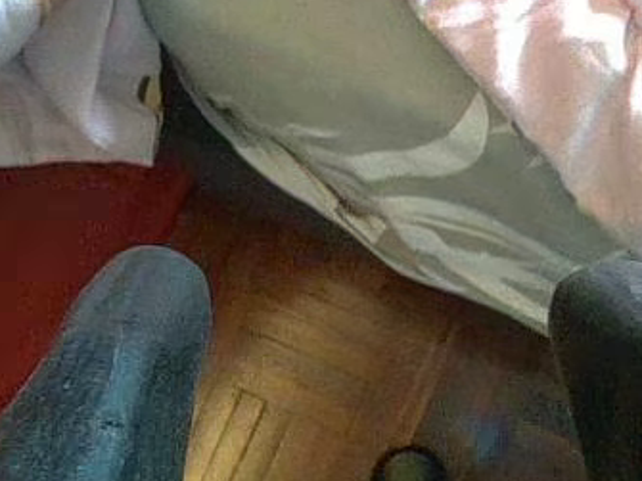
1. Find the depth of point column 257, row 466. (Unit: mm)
Roughly 651 mm from the viewpoint.
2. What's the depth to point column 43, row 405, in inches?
Maybe 2.6 in.
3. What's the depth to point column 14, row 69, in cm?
The camera is 29.5 cm from point column 14, row 69.
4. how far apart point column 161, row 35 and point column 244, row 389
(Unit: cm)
My estimate is 39.7 cm.
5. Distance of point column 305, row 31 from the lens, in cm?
Somewhere near 28.6 cm.
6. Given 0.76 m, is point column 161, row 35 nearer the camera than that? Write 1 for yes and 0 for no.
1
